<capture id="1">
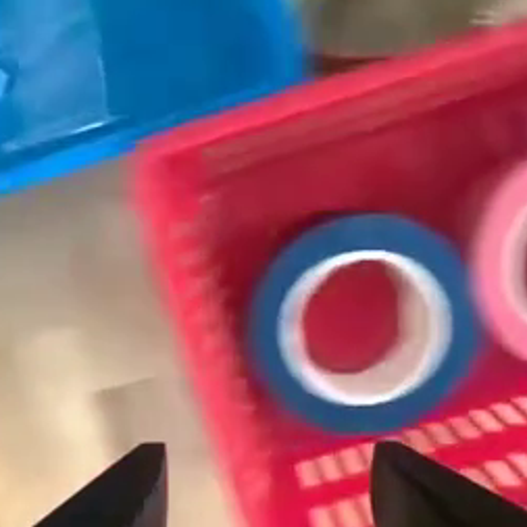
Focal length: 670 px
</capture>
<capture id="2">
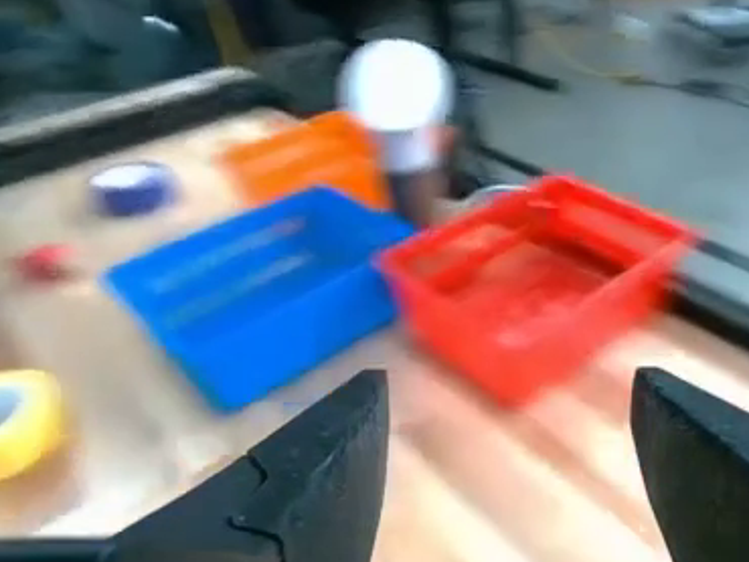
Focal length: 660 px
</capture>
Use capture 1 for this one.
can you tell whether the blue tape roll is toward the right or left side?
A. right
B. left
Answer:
A. right
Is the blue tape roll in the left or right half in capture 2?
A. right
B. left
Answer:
B. left
